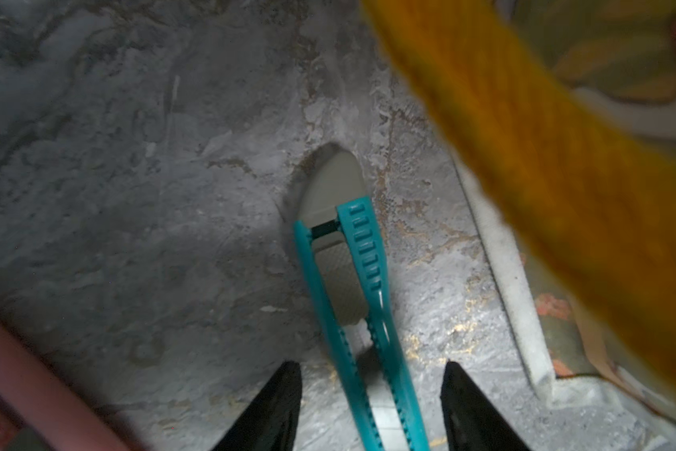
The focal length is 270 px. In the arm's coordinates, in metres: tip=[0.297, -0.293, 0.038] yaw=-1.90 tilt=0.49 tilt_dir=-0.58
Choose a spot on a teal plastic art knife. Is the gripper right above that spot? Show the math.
Teal plastic art knife: at (339, 243)
Spot straight below the gripper: (365, 350)
Offset right in the picture ≈ -0.012 m
Offset up in the picture ≈ 0.044 m
Picture right, in the arm's axes = (cos(yaw), sin(yaw)) = (cos(-1.90), sin(-1.90)) = (-0.323, -0.946)
Picture up, in the arm's axes = (-sin(yaw), cos(yaw)) = (0.946, -0.323)
Move = offset right × picture right + offset up × picture up = -0.012 × (-0.323, -0.946) + 0.044 × (0.946, -0.323) = (0.045, -0.003) m
New position = tip + move = (0.297, -0.293) + (0.045, -0.003) = (0.342, -0.296) m
Distance to move = √(0.045² + (-0.003)²) = 0.045 m
Lined up (within 0.02 m)? 0.045 ≥ 0.02, so no
